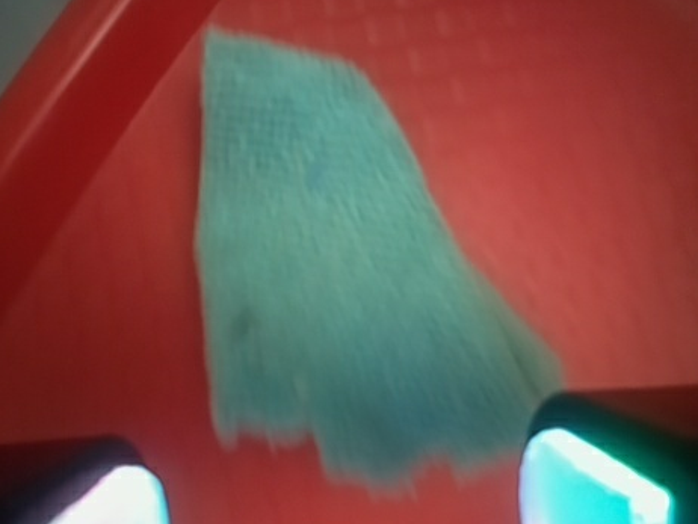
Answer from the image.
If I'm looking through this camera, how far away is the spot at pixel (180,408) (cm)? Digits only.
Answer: 10.1
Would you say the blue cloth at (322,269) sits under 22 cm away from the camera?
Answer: Yes
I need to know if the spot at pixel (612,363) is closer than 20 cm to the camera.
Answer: Yes
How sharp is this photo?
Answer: The photo is blurry, with soft edges throughout.
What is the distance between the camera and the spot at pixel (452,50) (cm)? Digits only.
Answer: 11.2
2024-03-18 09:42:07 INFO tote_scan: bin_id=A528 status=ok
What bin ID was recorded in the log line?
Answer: The bin ID is A528.
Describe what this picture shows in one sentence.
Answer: A piece of teal cloth with a ragged edge lies on a red plastic-looking surface, with two gripper fingertips at the bottom corners.
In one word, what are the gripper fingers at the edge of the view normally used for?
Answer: Grasping
